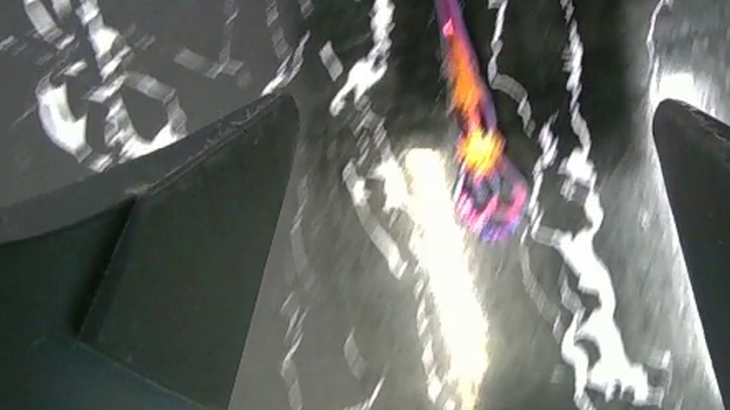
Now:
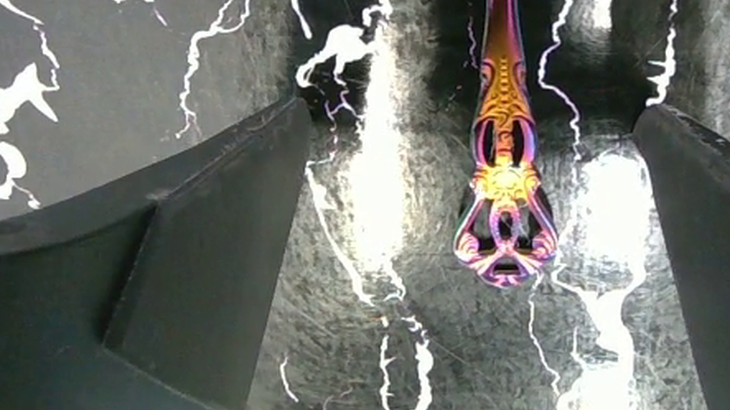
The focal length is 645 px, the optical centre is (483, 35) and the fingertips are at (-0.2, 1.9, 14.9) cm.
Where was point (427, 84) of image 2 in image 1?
[420, 94]
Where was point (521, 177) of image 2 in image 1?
[488, 145]
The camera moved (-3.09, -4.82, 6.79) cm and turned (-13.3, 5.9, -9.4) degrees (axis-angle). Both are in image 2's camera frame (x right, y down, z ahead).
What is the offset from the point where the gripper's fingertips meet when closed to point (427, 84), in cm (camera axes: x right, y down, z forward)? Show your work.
Same point in image 1: (420, 94)
Lens distortion: small
Corrected for the turn = (420, 94) rotated by (13.3, -5.9, 9.4) degrees = (355, -73)
Parallax in y = -73 - 84 = -157 px
Pixels from centre = -73 - 35 = -108 px
Depth = (focal length · move down - pixels from centre · move ahead) / parallax = (645 · (-4.82) - (-108) · 6.79) / (-157) = (-3108.9 - (-733.32)) / (-157) = -2375.58 / (-157) = 15.1 cm
Right of the camera = (x - centre x) · depth / focal length = (427 - 483) · 15.1 / 645 = -1.3 cm
Down from the camera = (y - centre y) · depth / focal length = (84 - 35) · 15.1 / 645 = 1.1 cm
From the fingertips = (right, down, depth) - fingertips = (-1.3, 1.1, 15.1) - (-0.2, 1.9, 14.9) = (-1.1, -0.8, 0.2) cm
If I closed now, would that point be between the fingertips? maybe
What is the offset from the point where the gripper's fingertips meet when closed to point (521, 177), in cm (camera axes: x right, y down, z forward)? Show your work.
Same point in image 1: (488, 145)
Lens distortion: small
Corrected for the turn = (488, 145) rotated by (13.3, -5.9, 9.4) degrees = (416, -11)
Parallax in y = -11 - 177 = -188 px
Pixels from centre = -11 - 35 = -46 px
Depth = (focal length · move down - pixels from centre · move ahead) / parallax = (645 · (-4.82) - (-46) · 6.79) / (-188) = (-3108.9 - (-312.34)) / (-188) = -2796.56 / (-188) = 14.9 cm
Right of the camera = (x - centre x) · depth / focal length = (521 - 483) · 14.9 / 645 = 0.9 cm
Down from the camera = (y - centre y) · depth / focal length = (177 - 35) · 14.9 / 645 = 3.3 cm
From the fingertips = (right, down, depth) - fingertips = (0.9, 3.3, 14.9) - (-0.2, 1.9, 14.9) = (1.1, 1.4, 0.0) cm
If I closed now, would that point be between the fingertips? yes
